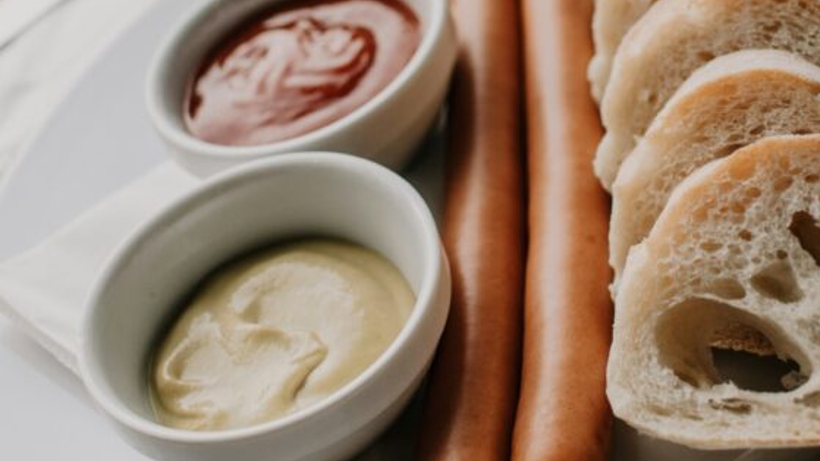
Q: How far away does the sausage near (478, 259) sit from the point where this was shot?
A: 521 mm.
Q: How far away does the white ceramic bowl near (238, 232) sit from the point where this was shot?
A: 523 mm.
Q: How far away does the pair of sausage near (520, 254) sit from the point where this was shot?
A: 533 mm.
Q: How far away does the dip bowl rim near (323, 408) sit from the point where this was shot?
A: 463 mm.
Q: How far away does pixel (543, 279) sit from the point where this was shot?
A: 509 mm.
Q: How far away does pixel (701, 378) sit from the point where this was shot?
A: 470 mm.
